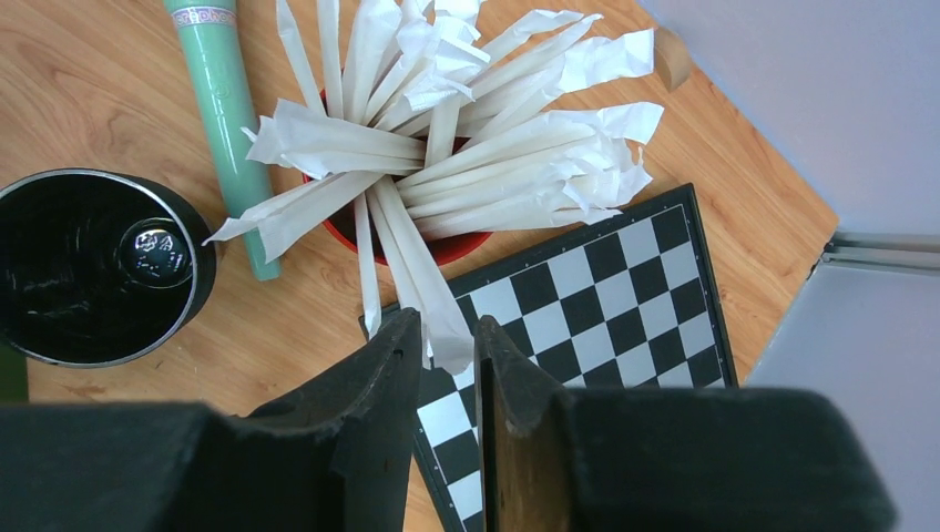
In this image, is the black cup less than 10 cm from the tips of the fingers? True or false? Answer: False.
Is the gripper more to the left than the teal tube is? True or false? Answer: False.
Tell me how much farther the gripper must advance to line up with the teal tube. [cm] Answer: 19.9 cm.
